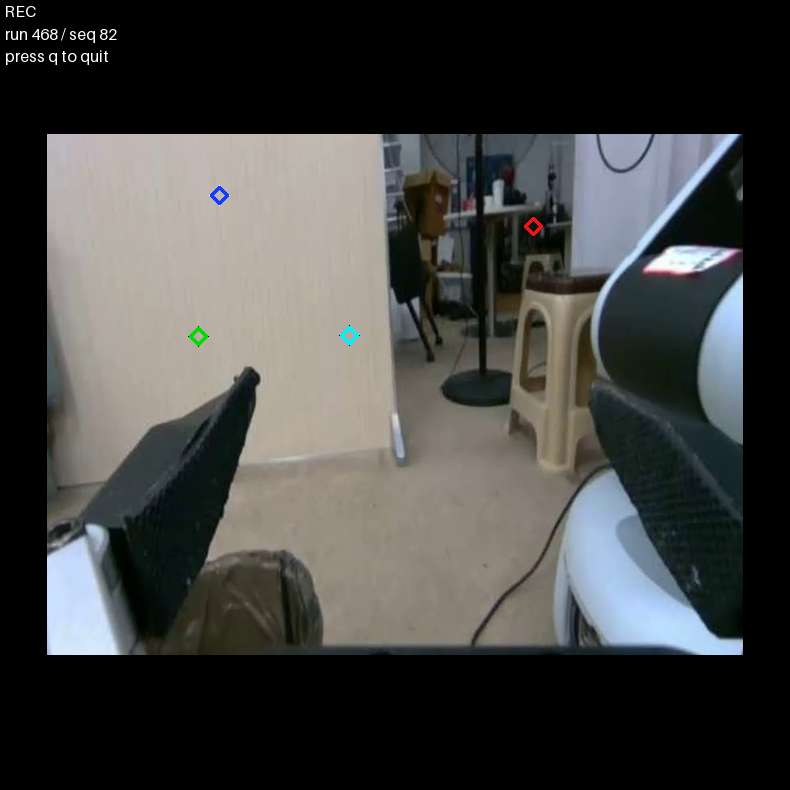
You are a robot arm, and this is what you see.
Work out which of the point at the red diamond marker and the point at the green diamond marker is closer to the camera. The point at the green diamond marker.
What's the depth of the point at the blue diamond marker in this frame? 1.20 m.
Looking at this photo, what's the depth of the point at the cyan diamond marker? 1.32 m.
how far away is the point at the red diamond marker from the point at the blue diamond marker 3.76 m.
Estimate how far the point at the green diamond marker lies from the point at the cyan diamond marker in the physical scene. 0.50 m.
